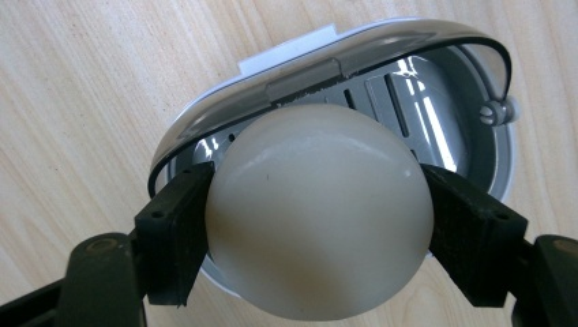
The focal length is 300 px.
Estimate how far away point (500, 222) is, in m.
0.07
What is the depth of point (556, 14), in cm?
13.6
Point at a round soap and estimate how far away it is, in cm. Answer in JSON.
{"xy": [319, 215], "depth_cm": 7.6}
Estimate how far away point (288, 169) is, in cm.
7.3
